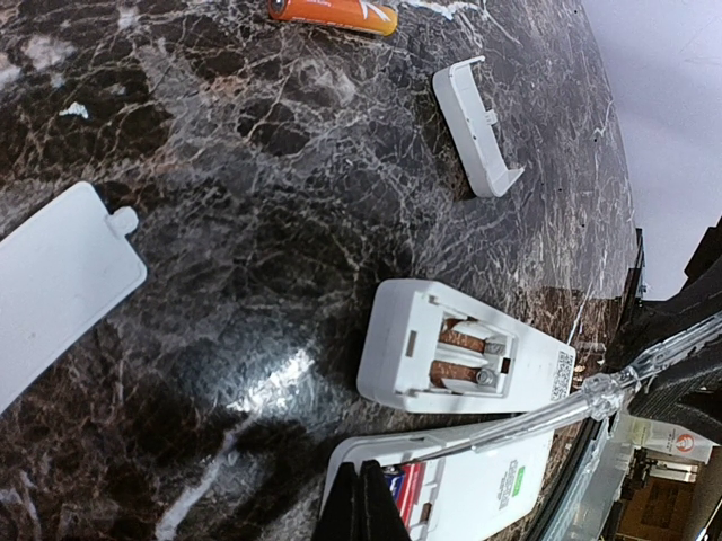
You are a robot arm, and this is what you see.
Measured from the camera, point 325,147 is 10.1 centimetres away.
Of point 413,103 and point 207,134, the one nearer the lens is point 207,134.
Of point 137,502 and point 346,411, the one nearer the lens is point 137,502.
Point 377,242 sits 11.4 centimetres from the camera.
